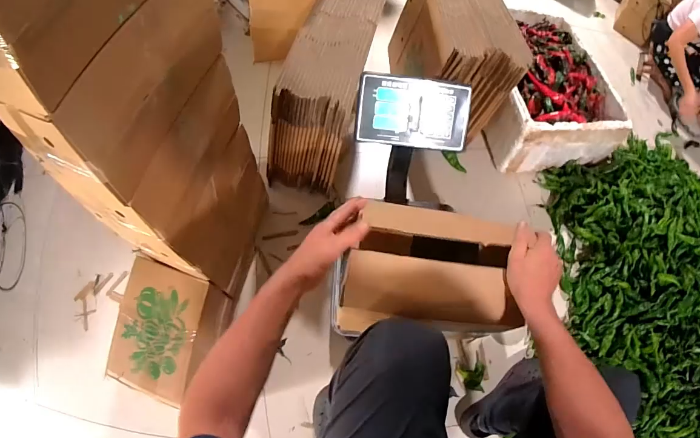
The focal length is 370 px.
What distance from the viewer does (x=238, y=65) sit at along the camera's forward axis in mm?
1275

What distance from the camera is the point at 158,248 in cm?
63.0

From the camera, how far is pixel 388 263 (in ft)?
1.668

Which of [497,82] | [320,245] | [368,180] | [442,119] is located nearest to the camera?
[320,245]

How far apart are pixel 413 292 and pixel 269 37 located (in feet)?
3.126

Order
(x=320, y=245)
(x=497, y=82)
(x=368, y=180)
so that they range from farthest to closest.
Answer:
(x=368, y=180)
(x=497, y=82)
(x=320, y=245)

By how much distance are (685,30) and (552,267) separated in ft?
4.309

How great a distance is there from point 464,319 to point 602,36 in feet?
5.925

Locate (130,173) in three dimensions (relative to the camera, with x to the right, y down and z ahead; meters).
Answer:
(-0.280, -0.048, 0.409)

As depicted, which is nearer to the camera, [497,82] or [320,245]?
[320,245]

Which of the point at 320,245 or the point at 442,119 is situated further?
the point at 442,119

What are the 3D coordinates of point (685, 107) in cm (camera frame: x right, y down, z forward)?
(138.4, -43.9, 102.8)

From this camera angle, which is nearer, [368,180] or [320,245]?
[320,245]

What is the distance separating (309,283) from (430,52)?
2.273 ft

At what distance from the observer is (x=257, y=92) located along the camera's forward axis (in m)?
1.259

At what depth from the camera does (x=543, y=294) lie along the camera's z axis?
1.524 ft

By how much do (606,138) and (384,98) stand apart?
72.0 centimetres

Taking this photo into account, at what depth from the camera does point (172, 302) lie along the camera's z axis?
2.344 feet

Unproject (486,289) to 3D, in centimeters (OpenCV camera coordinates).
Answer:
(19.5, 10.5, 50.7)

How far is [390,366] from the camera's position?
433 millimetres

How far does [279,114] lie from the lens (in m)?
0.763

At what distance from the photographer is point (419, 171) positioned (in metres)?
1.071

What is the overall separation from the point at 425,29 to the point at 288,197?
602 millimetres
